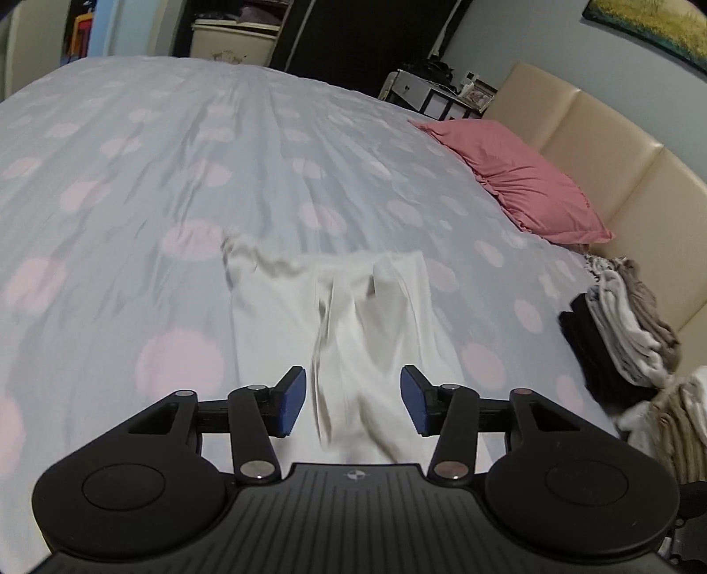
Find the distance between pixel (202,235) and the camera. Give it in centimeters. Roughly is fine.
approx. 33 centimetres
Depth of the beige headboard @ (619,155) from the viewer in centimeters? Roughly is fine.
approx. 84 centimetres
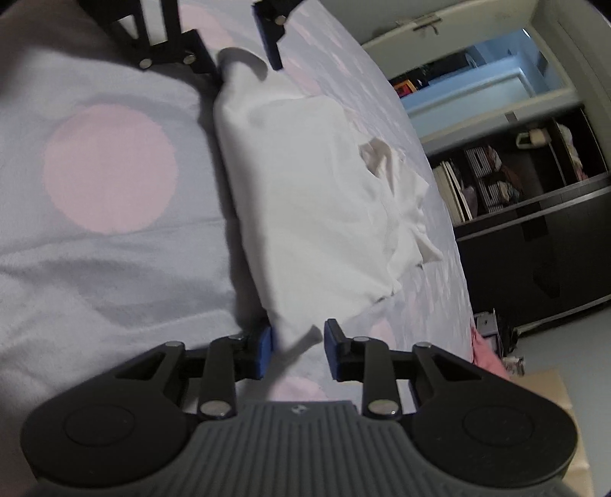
Find the distance between the dark wardrobe @ (535,237) and the camera. Give it in centimeters. Roughly is fine.
approx. 184 centimetres
Depth of pixel (513,371) from the viewer in centimeters? Roughly is fine.
approx. 140 centimetres
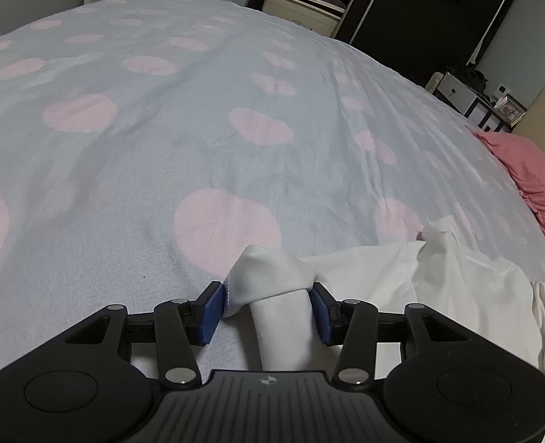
Find the distance between the bed @ (140,161) and the camera. Give it in centimeters. Roughly is fine.
approx. 21 centimetres
Depth of pixel (41,247) from the viewer in centimeters? Roughly is fine.
approx. 14 centimetres
